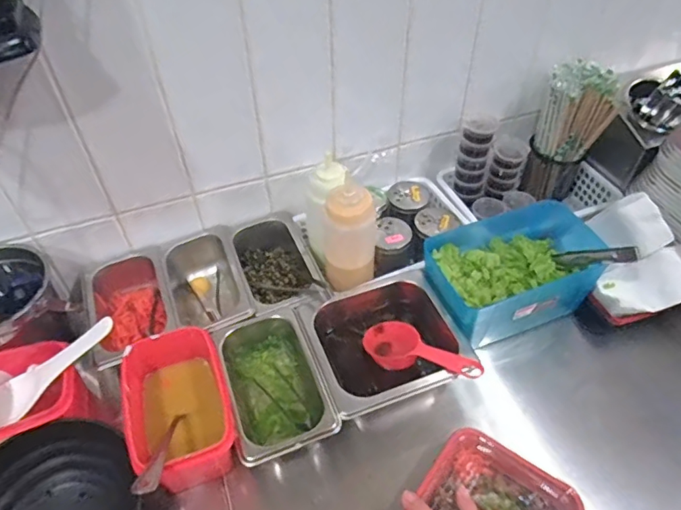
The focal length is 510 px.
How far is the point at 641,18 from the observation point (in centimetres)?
77.2

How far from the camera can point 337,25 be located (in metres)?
0.603

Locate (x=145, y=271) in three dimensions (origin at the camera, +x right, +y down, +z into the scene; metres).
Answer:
(-0.280, 0.023, 0.738)

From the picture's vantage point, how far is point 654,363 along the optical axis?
0.663 meters

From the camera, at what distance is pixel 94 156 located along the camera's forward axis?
24.01 inches

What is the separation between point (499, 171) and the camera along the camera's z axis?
78.1 cm

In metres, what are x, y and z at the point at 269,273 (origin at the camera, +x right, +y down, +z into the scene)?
(-0.101, 0.027, 0.732)

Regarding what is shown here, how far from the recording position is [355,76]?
65.8 centimetres

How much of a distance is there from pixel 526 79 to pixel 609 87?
0.371 feet

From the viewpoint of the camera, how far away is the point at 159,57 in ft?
1.846

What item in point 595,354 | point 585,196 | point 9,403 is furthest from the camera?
point 585,196

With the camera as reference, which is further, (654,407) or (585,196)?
(585,196)

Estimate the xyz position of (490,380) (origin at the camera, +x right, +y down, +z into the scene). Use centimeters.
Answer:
(18.9, 15.8, 64.6)

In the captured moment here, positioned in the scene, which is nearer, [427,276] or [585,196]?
[427,276]

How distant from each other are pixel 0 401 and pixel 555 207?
71.9 cm

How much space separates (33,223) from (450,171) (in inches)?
23.44

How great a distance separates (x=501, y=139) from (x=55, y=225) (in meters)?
0.630

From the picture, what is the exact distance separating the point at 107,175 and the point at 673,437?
0.741m

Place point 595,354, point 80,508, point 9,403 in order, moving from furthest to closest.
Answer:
point 595,354 → point 9,403 → point 80,508

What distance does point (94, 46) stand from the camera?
1.743 ft

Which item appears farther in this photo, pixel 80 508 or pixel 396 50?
pixel 396 50

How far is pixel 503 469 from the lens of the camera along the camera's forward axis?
0.534m

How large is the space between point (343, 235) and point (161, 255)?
26.7cm
